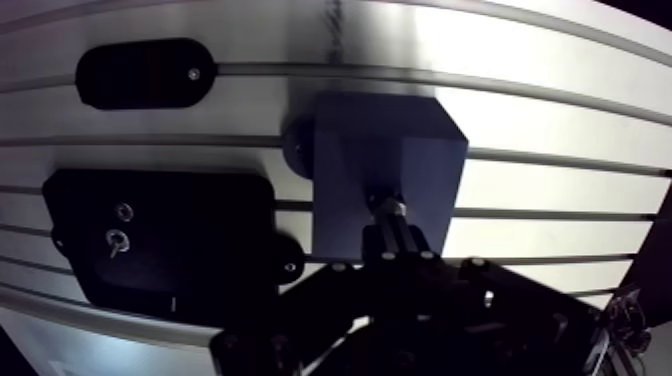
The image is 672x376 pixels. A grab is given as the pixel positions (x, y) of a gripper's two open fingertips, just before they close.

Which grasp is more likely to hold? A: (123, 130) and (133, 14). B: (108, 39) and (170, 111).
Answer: A

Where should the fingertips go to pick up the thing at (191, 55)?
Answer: [[139, 27], [148, 120]]

